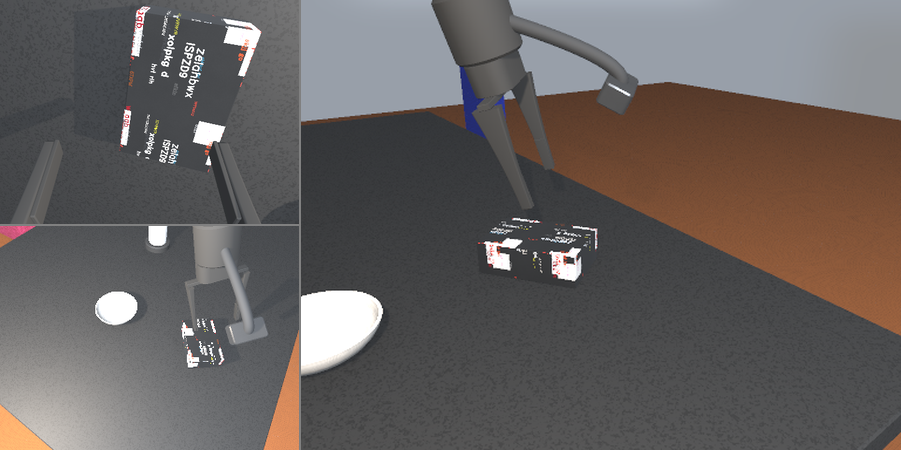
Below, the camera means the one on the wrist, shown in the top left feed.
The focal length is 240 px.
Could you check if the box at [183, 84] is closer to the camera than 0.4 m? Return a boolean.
True
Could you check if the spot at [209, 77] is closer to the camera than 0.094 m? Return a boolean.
False
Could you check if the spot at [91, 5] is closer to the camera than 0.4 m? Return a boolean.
True
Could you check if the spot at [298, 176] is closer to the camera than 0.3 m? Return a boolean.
True
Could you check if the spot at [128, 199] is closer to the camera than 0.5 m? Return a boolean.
True
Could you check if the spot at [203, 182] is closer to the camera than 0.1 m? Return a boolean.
False
